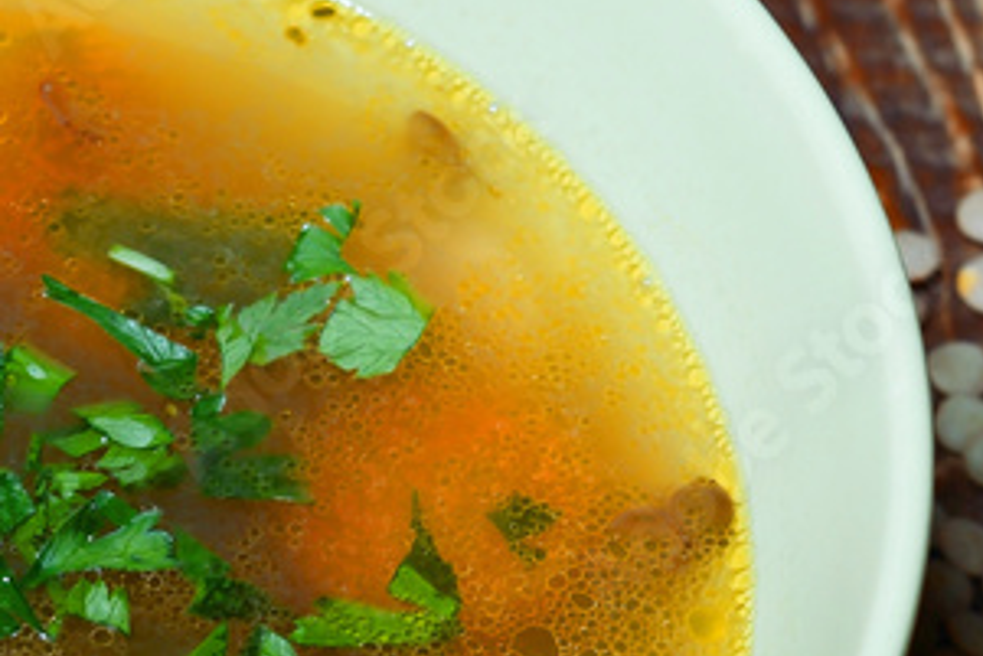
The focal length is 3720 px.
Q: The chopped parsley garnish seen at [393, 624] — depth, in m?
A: 0.307 m.
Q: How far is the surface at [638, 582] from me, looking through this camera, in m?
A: 0.312 m.
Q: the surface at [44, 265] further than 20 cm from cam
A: Yes.
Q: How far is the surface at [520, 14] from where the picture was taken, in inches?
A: 13.0 in.
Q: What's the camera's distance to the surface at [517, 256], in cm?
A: 33.2 cm.
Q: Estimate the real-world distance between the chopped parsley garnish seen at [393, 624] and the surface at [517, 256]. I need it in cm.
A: 4.3 cm.
